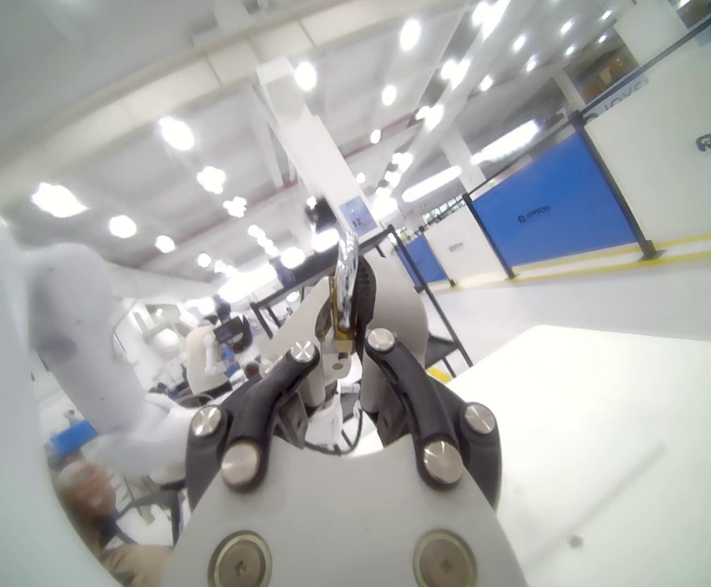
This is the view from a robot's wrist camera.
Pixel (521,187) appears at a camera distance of 2402 mm.
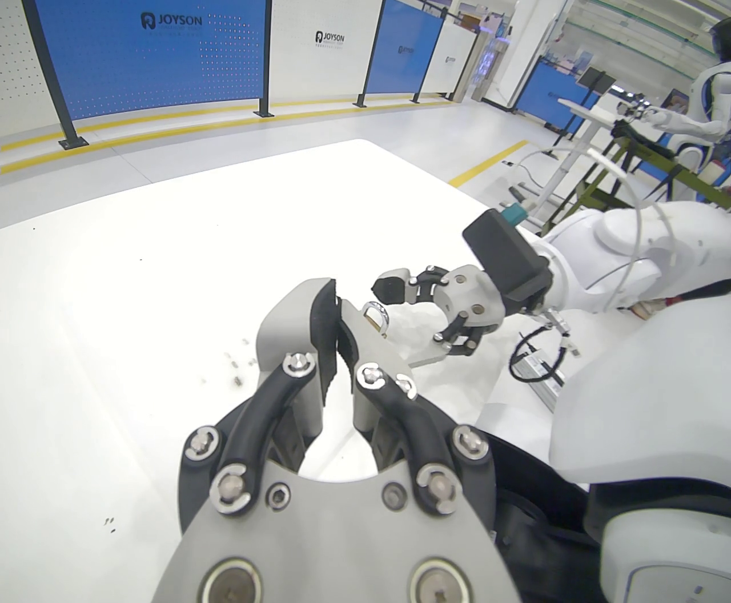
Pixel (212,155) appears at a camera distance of 1689 mm.
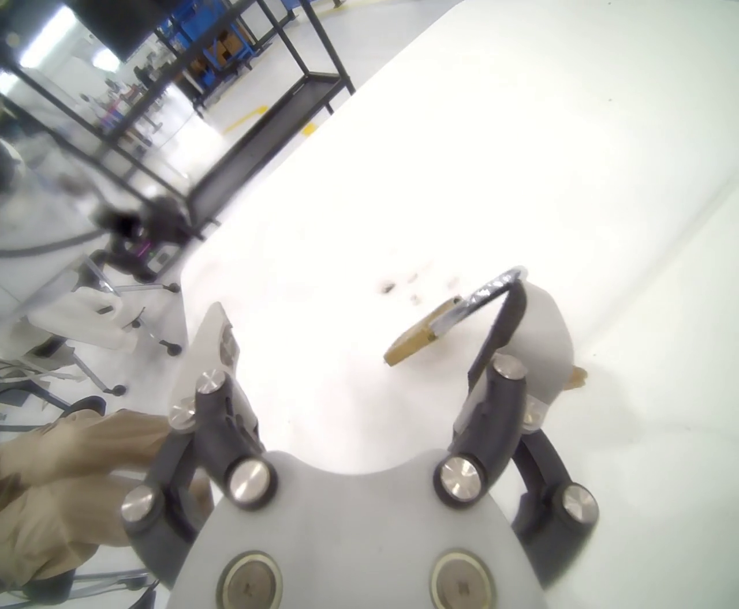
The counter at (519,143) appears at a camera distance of 214 mm.
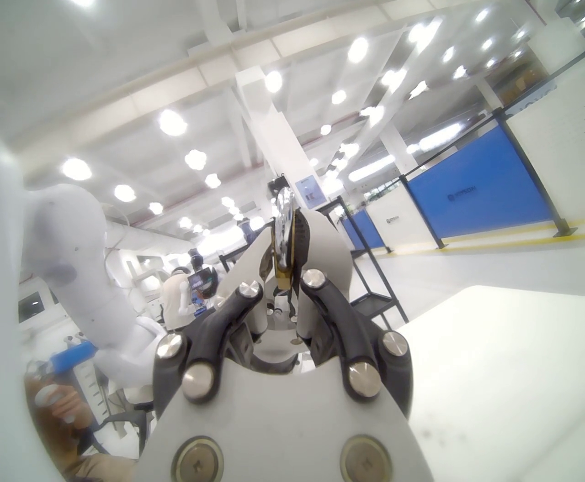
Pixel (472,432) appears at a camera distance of 258 mm.
